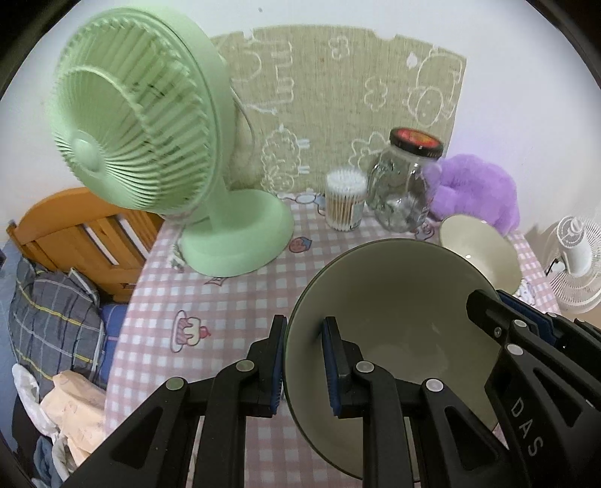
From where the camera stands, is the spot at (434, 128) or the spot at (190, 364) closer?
the spot at (190, 364)
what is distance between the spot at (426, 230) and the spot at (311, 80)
11.1 inches
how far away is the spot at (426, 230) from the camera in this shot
12.8 inches
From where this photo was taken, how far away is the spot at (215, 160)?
5.5 inches
